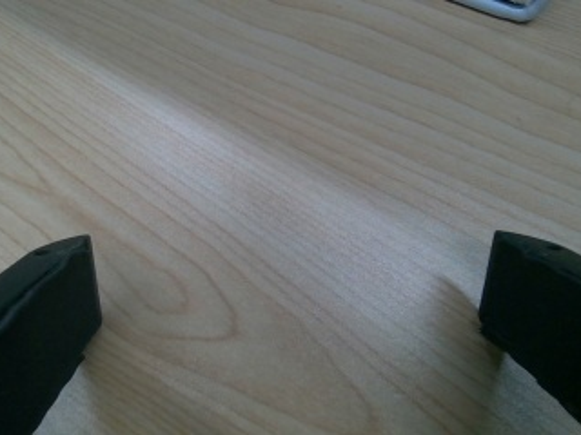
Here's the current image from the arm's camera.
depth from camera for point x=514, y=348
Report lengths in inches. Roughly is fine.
3in
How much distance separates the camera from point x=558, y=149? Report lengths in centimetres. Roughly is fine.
13cm
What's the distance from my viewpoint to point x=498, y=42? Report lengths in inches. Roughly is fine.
6in
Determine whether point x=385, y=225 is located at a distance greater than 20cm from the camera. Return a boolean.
false
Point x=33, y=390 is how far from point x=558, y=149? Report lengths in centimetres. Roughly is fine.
15cm
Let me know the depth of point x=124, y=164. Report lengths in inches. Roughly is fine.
4in
